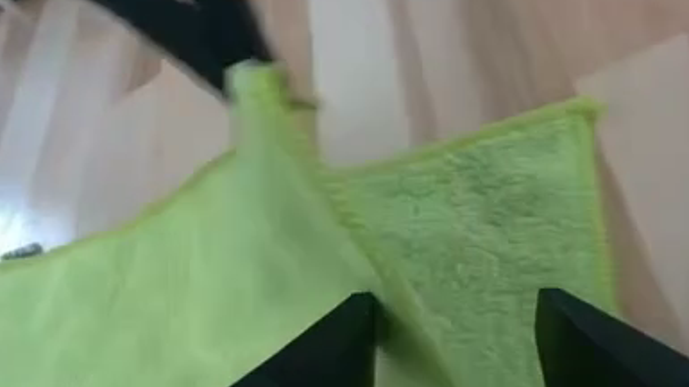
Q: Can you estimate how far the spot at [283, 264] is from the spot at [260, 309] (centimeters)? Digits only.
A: 1.6
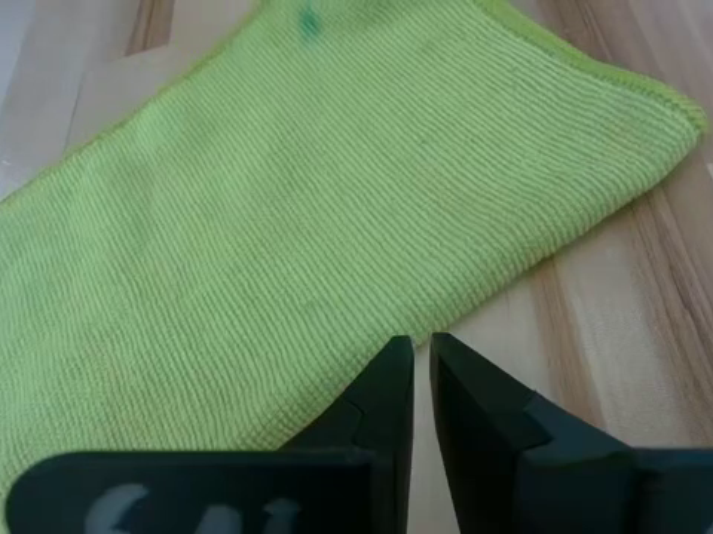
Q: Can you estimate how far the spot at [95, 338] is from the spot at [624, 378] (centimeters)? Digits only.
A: 15.5
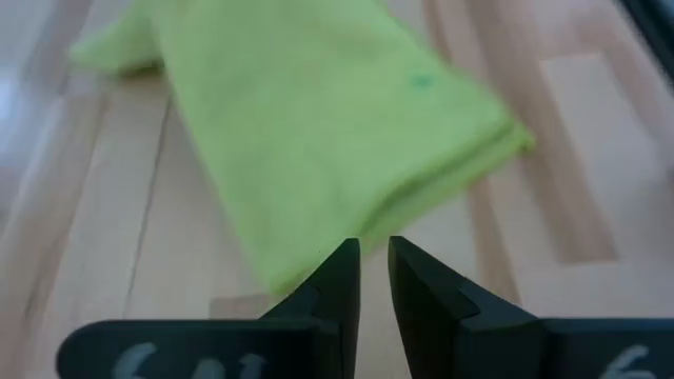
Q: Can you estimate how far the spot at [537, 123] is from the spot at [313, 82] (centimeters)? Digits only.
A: 12.2
